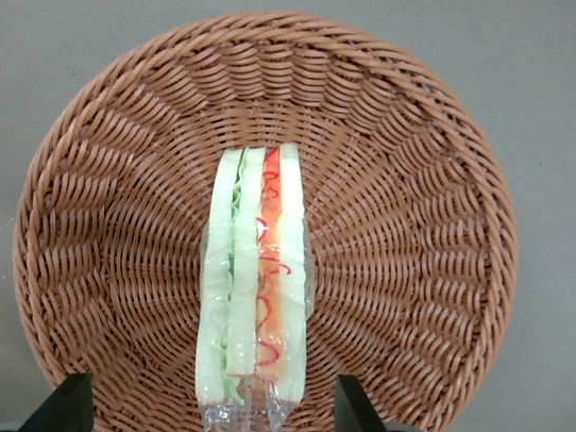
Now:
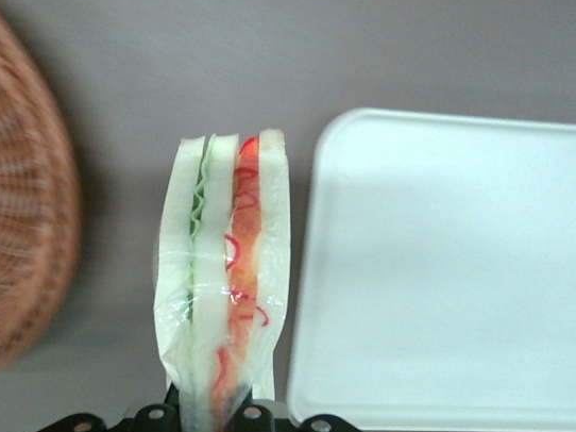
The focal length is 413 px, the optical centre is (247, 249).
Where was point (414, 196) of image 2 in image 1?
out of view
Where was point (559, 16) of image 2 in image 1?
out of view
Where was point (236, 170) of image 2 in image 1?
moved
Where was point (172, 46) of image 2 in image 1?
[563, 268]
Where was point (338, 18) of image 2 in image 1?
out of view
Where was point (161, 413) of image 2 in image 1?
on the gripper
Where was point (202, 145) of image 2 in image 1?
moved
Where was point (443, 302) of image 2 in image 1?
out of view
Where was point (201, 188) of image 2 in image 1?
moved
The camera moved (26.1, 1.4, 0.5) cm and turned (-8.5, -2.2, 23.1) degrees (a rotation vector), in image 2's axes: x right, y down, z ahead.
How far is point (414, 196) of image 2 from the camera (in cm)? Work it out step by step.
In image 1: out of view, so can't triangulate
Estimated depth: about 30.7 cm
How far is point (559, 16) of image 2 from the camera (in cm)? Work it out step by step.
In image 1: out of view, so can't triangulate
Estimated depth: about 27.3 cm
